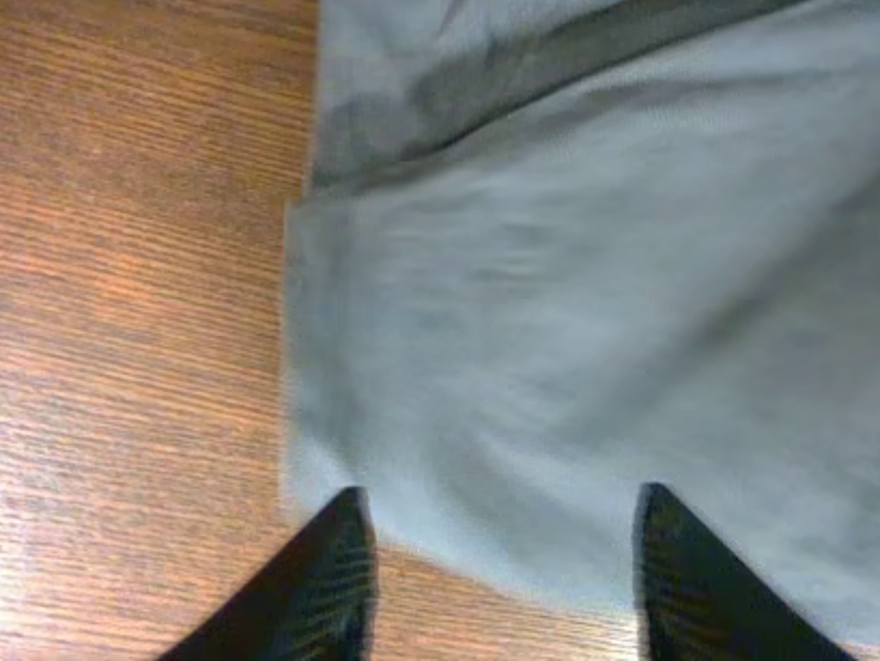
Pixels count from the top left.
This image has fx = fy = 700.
Question: need to line the fingers up with the shorts at pixel (724, 255), which way, left or right? Tell me briefly.
Answer: Right.

Question: I need the approach-axis distance from the fingertips to the shorts at pixel (724, 255). Roughly is fine. Tell me briefly.
Answer: 13 centimetres or so.

